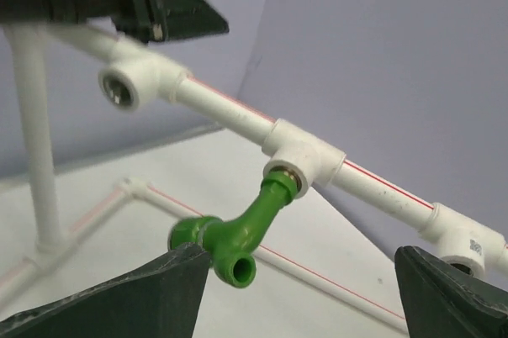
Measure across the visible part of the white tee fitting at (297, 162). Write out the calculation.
Real size ≈ 6.3 cm
Edge pixels: (263, 143), (331, 181)
Size in the image = √((331 - 263)² + (181 - 143)²) = 78 px
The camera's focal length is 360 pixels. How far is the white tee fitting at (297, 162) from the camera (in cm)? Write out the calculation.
Distance = focal length × real size / size in the image = 360 × 6.3 / 78 = 29.1 cm
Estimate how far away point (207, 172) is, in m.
0.781
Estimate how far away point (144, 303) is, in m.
0.090
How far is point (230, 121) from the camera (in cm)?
29.9
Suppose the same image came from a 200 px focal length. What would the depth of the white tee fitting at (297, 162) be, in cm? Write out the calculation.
Distance = focal length × real size / size in the image = 200 × 6.3 / 78 = 16.2 cm
